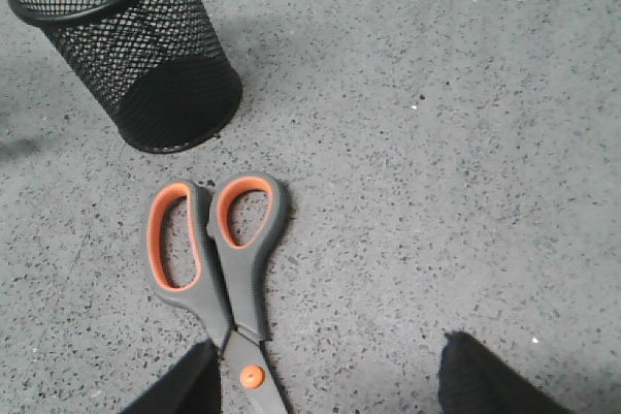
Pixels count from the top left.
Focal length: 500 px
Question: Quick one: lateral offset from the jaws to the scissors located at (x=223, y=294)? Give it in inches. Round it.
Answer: left 2in

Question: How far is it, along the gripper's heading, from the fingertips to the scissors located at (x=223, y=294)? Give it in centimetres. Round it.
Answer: 12cm

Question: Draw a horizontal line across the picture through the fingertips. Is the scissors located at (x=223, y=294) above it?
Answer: yes

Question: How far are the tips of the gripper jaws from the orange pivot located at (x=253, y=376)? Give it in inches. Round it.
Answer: 4in

